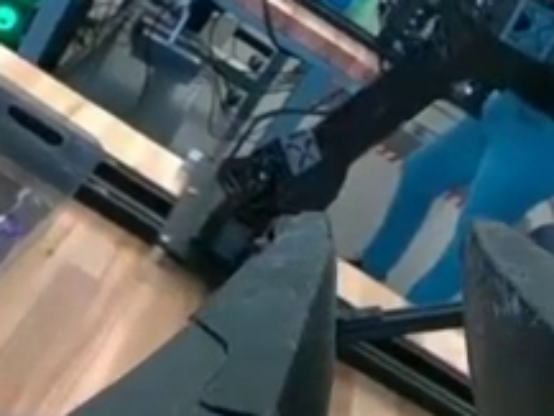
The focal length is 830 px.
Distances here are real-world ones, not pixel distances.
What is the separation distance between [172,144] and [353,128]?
1970 mm

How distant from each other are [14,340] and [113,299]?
0.11 meters

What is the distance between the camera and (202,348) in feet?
0.23

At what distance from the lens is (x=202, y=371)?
0.223 ft

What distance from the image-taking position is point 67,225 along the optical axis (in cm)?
77.9

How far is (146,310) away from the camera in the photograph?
0.75 metres

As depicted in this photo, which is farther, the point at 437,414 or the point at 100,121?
the point at 100,121

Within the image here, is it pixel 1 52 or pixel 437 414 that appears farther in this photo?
pixel 1 52

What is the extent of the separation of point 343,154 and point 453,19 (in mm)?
166

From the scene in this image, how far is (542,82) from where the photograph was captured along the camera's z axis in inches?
24.46

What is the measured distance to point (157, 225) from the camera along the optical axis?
83.1 cm

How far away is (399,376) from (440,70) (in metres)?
0.34

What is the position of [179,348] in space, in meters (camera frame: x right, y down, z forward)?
(-0.008, 0.012, 0.072)

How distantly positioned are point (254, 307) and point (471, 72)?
0.60 m

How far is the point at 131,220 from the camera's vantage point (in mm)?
823

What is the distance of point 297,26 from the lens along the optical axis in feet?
5.72

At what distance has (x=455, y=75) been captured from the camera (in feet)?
2.15

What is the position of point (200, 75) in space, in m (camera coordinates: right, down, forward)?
(-0.267, -0.474, 2.930)

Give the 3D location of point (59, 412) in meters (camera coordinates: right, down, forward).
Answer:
(-0.152, 0.142, 0.614)

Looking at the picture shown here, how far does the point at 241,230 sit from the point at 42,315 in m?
0.21
